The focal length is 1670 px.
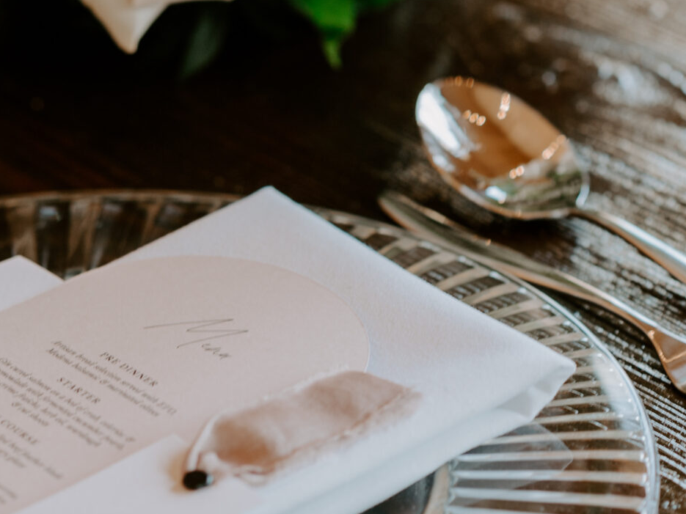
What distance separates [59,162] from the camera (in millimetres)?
764

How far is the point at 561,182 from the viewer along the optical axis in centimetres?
72

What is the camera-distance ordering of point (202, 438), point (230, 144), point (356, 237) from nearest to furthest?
point (202, 438)
point (356, 237)
point (230, 144)

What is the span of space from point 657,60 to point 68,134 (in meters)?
0.29

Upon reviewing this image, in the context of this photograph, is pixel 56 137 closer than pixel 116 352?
No

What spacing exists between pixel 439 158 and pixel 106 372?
0.24 m

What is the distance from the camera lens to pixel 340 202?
73 cm

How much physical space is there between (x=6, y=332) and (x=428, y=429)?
0.15 meters

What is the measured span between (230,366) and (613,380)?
13 cm

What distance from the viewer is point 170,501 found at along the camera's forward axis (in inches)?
19.4

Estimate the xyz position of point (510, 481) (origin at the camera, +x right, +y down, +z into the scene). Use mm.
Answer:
(51, 69, 526)

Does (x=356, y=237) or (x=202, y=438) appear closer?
(x=202, y=438)

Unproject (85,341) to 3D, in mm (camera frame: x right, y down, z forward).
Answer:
(-88, 29, 565)

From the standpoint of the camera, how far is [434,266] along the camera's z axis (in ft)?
2.05

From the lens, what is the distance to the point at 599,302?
0.66 metres

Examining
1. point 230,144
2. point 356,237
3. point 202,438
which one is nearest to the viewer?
point 202,438

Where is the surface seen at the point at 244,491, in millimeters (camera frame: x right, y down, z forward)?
(-29, 69, 494)

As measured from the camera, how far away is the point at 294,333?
1.84 ft

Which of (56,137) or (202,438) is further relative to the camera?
(56,137)

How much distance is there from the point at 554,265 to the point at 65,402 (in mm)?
237

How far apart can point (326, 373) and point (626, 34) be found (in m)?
0.37

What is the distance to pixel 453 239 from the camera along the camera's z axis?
2.28ft

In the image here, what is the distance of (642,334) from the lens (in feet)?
2.13
